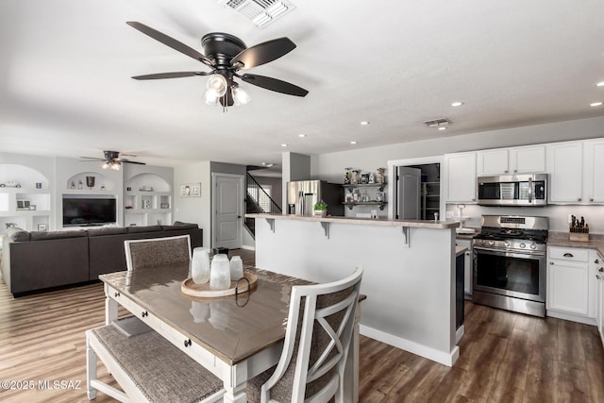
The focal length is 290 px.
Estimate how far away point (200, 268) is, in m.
1.860
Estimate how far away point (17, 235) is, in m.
4.070
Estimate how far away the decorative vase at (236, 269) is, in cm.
196.7
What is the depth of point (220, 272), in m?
1.763
